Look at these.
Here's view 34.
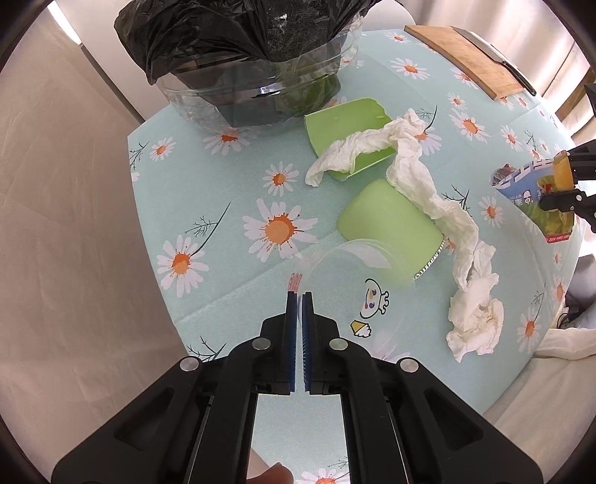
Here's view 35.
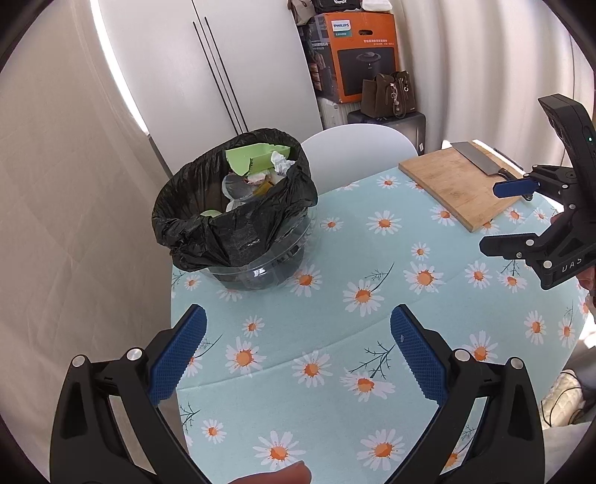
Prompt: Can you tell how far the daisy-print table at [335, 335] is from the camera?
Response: It's about 30.1cm away.

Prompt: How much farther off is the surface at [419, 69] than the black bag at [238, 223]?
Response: Roughly 56.4cm.

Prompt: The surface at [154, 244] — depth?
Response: Maybe 75.9cm.

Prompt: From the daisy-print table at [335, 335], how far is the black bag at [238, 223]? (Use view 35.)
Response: Somewhere around 20.0cm.

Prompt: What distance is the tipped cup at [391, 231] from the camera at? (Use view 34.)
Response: Maybe 17.1cm.

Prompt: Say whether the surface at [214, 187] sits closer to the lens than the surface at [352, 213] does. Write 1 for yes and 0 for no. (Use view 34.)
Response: 0

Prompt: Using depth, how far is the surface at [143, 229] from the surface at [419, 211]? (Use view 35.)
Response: The distance is about 87.2cm.

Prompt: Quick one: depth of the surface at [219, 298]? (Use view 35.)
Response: Its depth is about 38.7cm.

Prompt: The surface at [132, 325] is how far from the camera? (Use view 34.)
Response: Its depth is about 34.1cm.

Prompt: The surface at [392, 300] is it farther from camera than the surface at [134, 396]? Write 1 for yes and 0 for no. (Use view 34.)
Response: 0

